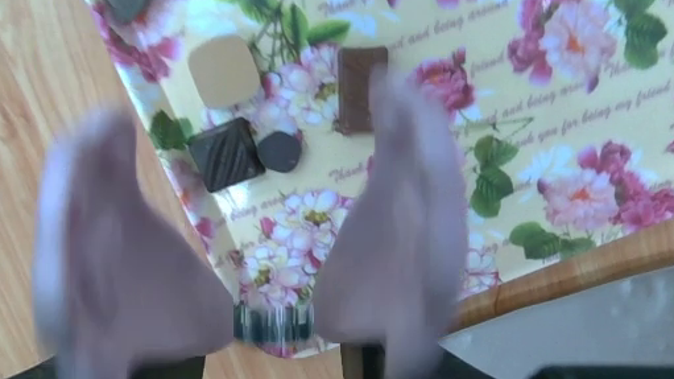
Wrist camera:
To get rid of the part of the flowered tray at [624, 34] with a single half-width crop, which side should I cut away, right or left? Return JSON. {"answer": "right"}
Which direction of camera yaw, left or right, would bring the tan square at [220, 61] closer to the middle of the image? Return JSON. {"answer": "left"}
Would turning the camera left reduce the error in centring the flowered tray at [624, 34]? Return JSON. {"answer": "no"}
